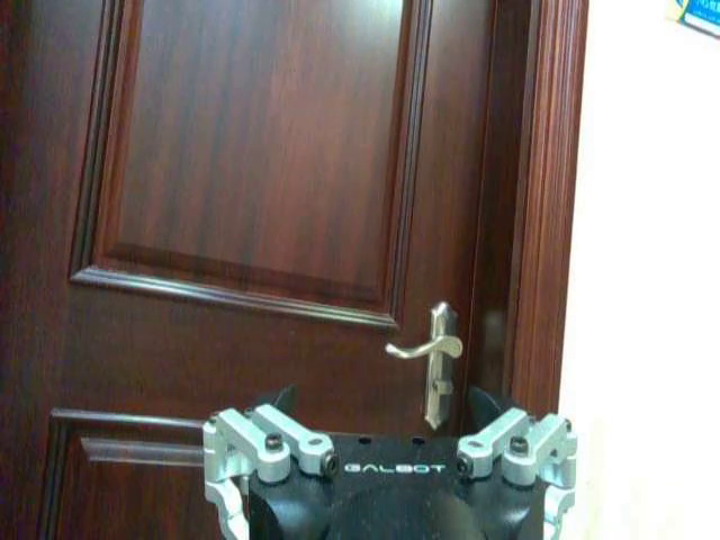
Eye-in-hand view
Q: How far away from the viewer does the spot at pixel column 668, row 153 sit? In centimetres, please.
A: 55.1 cm
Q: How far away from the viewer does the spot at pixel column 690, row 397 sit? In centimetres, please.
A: 54.4 cm
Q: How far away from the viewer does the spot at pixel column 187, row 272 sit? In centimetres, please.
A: 47.6 cm
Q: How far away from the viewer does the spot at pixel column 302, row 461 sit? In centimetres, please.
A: 12.3 cm
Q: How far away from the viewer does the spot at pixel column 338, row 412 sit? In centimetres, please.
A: 51.4 cm
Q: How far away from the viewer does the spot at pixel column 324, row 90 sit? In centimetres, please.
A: 52.7 cm
